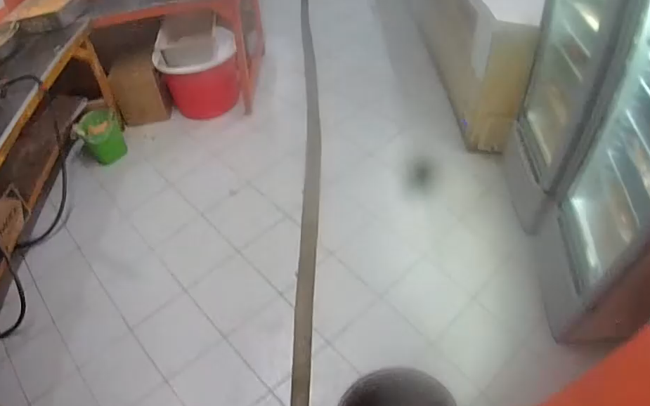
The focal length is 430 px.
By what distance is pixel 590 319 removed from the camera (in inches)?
57.52

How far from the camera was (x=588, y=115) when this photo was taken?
1.558 metres

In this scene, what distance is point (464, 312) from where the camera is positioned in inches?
70.37

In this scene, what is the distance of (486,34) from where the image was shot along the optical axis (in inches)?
78.55

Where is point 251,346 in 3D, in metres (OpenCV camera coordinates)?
(-0.284, 0.574, 1.650)

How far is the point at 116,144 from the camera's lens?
7.811 feet

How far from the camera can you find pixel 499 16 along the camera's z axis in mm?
1823

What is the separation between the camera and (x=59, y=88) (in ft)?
8.211

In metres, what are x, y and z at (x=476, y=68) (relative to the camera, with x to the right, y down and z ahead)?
(0.840, -0.732, 2.176)

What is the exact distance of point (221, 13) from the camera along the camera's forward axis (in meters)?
2.251

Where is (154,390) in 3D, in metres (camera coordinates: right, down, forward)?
(-0.663, 0.751, 1.515)

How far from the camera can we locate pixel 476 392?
160.0 centimetres
